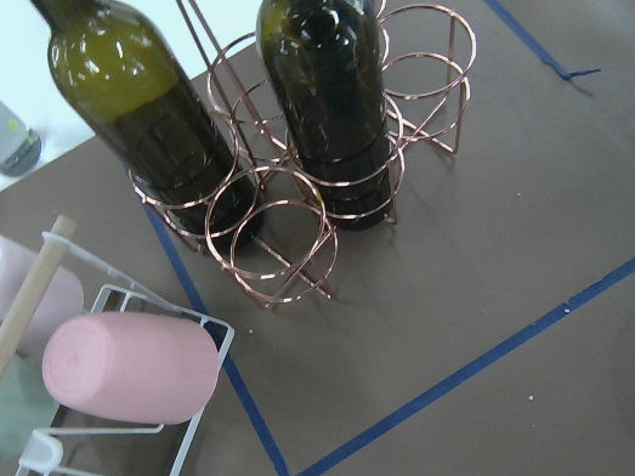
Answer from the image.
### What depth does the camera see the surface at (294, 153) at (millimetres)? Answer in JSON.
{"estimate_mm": 419}

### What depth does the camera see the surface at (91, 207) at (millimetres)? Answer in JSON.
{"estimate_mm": 564}

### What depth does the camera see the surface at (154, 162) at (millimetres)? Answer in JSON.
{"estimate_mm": 383}

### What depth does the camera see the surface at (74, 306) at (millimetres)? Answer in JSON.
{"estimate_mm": 425}

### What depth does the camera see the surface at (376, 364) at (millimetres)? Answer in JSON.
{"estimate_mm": 461}

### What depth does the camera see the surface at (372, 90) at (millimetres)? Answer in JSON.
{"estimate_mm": 353}

